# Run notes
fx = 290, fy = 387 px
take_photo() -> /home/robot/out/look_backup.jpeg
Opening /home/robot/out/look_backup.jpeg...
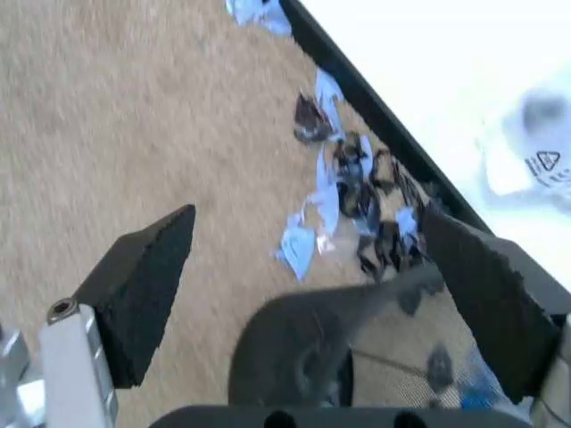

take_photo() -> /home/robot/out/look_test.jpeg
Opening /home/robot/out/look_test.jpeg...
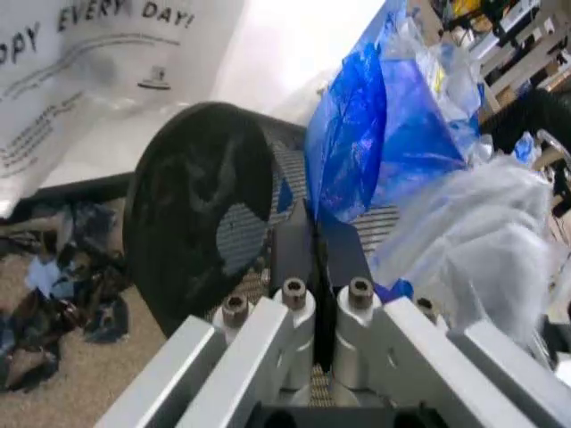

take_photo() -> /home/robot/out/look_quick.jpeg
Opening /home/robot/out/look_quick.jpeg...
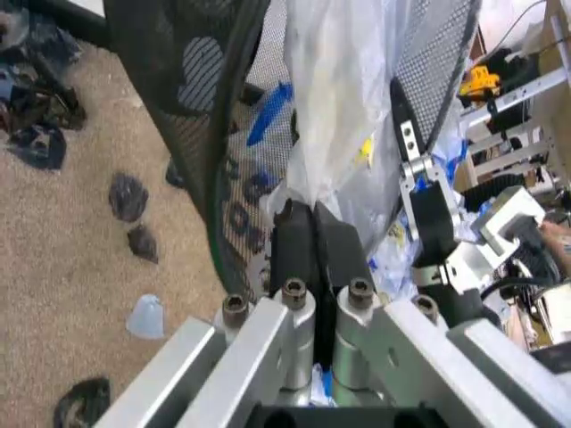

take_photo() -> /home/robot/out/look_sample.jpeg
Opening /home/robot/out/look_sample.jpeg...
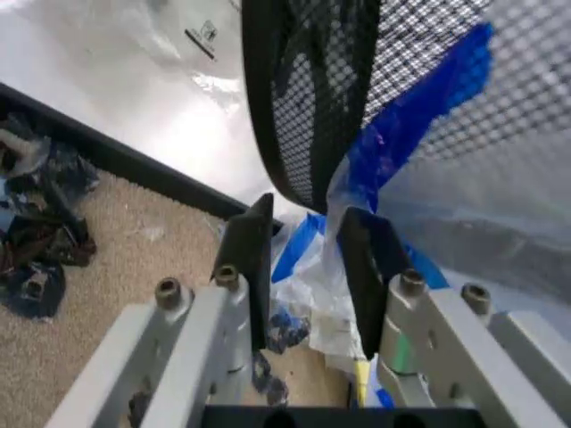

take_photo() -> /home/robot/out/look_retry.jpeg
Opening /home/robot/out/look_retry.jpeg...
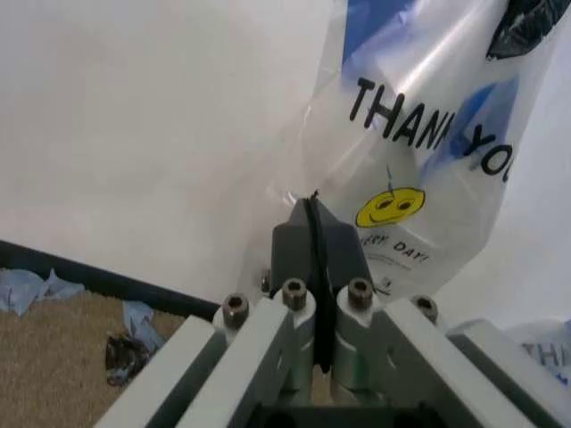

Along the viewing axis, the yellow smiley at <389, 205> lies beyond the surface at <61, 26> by three inches.
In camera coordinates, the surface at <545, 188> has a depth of thirteen inches.
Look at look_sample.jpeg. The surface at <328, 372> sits twenty-six inches from the camera.
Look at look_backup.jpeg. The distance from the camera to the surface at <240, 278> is sixteen inches.
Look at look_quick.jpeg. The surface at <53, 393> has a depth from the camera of fourteen inches.
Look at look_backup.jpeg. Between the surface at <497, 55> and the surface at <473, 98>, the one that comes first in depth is the surface at <497, 55>.
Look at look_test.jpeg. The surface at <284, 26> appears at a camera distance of sixteen inches.
